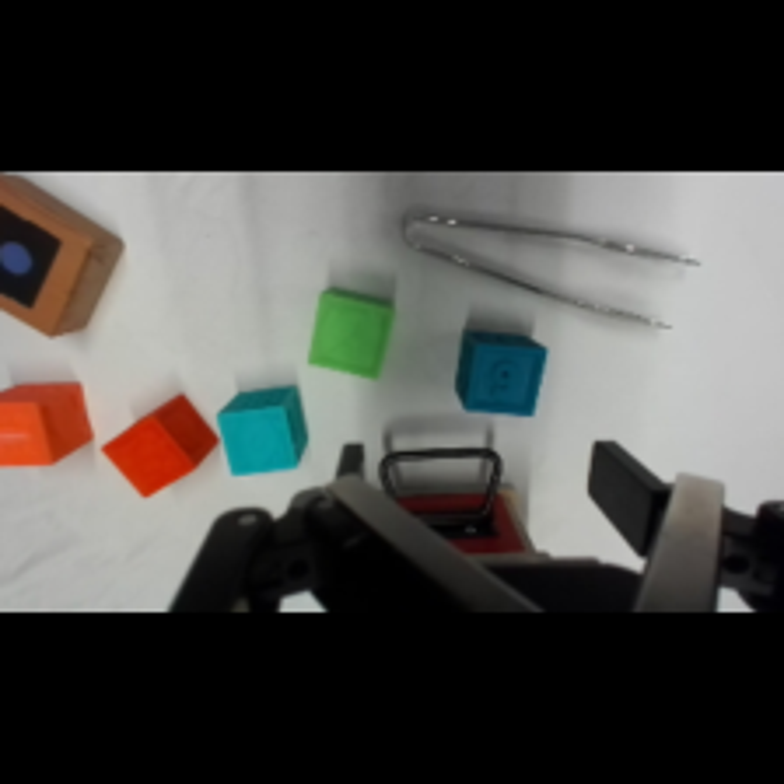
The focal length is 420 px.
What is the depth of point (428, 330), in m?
0.365
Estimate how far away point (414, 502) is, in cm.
39.4
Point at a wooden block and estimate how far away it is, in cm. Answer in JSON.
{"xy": [43, 260], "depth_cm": 31.0}
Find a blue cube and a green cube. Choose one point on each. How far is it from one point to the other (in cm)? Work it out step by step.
Blue cube: at (502, 372), depth ≈ 32.6 cm
Green cube: at (351, 330), depth ≈ 31.7 cm
Offset across the image ≈ 11.9 cm
Depth offset = 32.6 - 31.7 = 0.9 cm
Distance = √(offset across the image² + depth offset²) = √(11.9² + 0.9²) = 11.9 cm
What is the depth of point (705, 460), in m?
0.404
